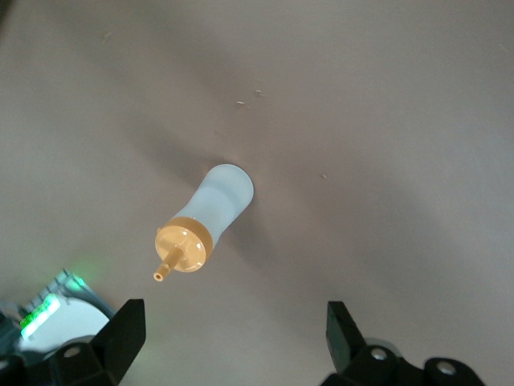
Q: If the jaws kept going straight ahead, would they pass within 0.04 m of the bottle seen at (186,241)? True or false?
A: false
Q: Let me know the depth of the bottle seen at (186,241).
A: around 0.296 m
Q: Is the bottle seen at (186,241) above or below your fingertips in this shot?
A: above
